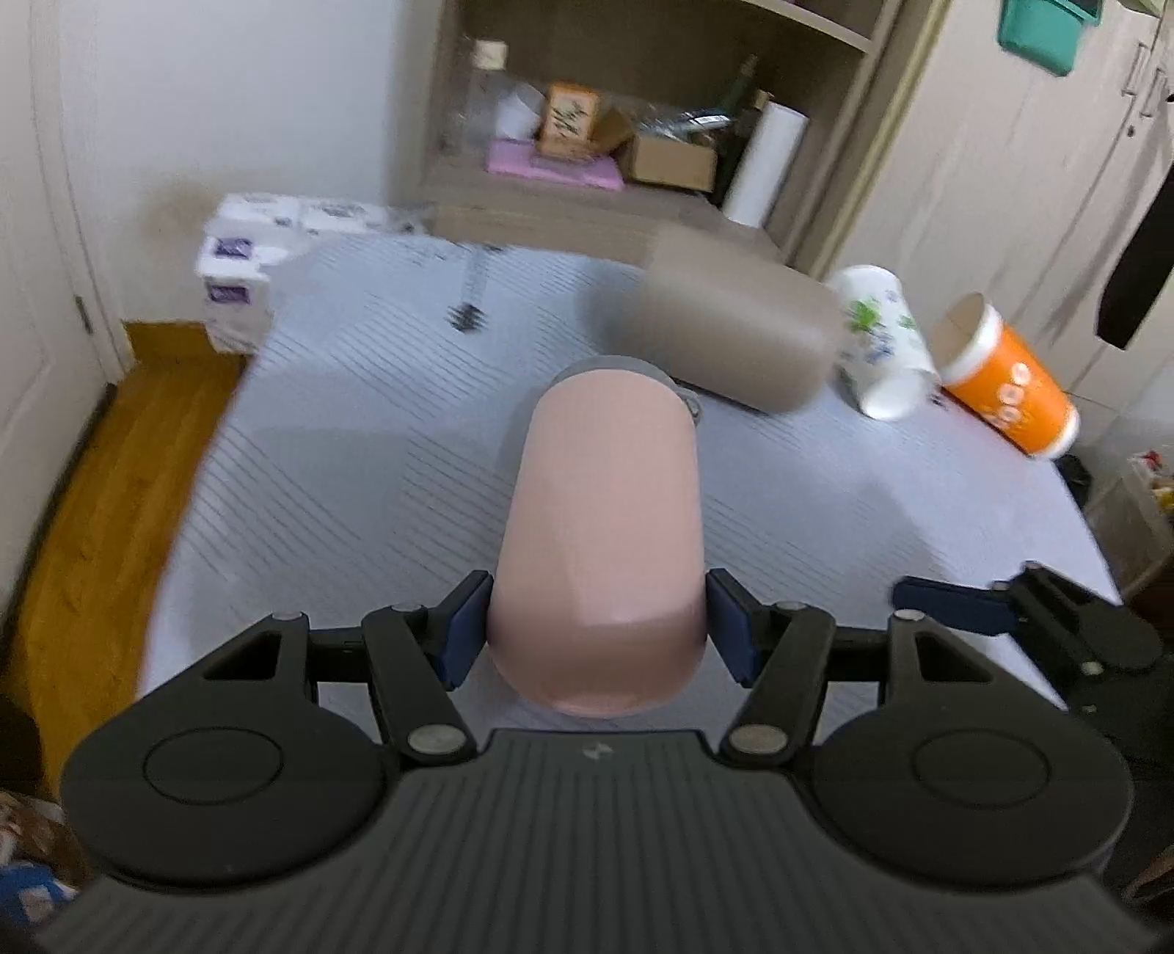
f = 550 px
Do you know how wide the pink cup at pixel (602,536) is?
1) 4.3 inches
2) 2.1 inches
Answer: 2)
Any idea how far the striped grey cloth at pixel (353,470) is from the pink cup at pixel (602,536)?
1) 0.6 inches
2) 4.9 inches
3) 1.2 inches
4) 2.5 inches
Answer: 2)
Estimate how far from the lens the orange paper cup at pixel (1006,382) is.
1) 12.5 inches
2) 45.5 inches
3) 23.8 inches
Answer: 1)
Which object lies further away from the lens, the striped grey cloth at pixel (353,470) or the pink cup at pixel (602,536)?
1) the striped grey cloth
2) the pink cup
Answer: 1)
